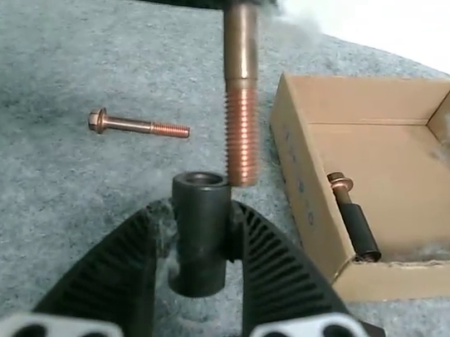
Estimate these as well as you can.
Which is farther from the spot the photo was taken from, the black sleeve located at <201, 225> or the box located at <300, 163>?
box
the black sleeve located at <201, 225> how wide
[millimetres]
16
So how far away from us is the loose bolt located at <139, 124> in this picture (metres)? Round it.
0.29
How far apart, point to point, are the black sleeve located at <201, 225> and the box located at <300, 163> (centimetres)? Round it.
14
